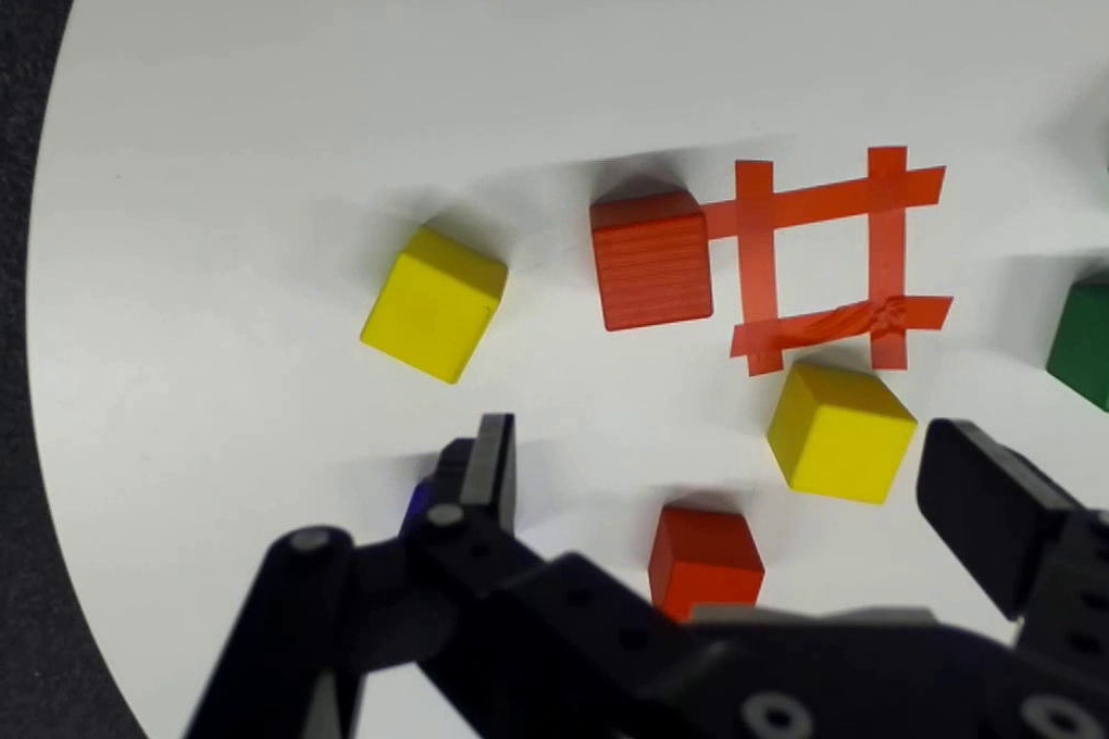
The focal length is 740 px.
If one person said the yellow cube at pixel 435,310 is left of the lattice and another said the lattice is left of the yellow cube at pixel 435,310, which claim would be right, the first claim or the second claim?
[1] the second claim
[2] the first claim
[2]
Is pulling the lattice to the left in the photo a way to move it away from the yellow cube at pixel 435,310?
[1] yes
[2] no
[2]
